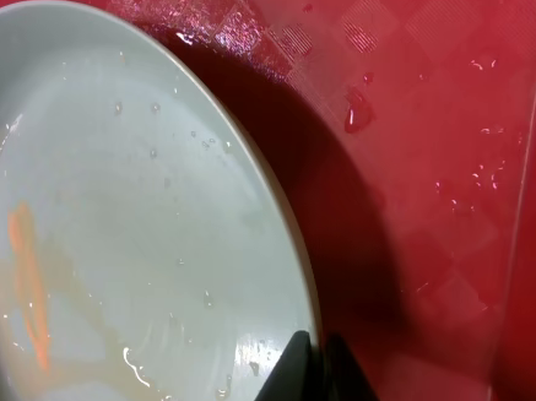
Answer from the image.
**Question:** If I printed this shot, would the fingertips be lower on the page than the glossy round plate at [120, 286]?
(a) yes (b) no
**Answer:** (a) yes

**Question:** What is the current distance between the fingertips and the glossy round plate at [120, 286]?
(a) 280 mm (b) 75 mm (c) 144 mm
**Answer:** (b) 75 mm

